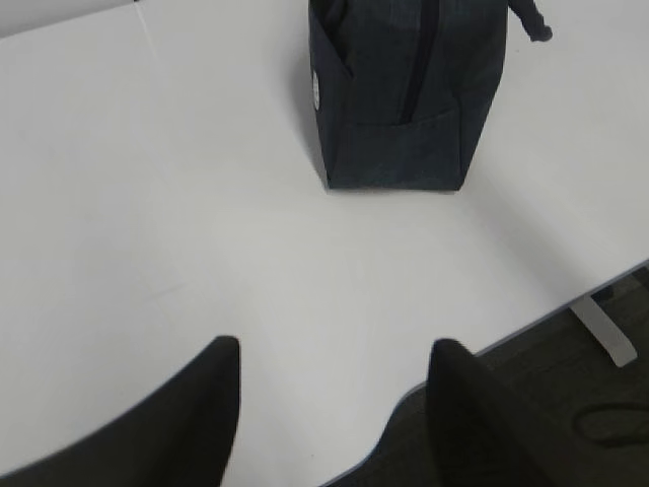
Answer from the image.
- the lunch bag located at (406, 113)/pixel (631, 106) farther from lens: pixel (631, 106)
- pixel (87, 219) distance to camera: 46.0 centimetres
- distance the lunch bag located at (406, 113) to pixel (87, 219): 30.0 centimetres
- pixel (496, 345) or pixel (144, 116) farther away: pixel (144, 116)
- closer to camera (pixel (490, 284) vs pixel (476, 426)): pixel (476, 426)
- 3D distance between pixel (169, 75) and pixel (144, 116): 6.7 centimetres
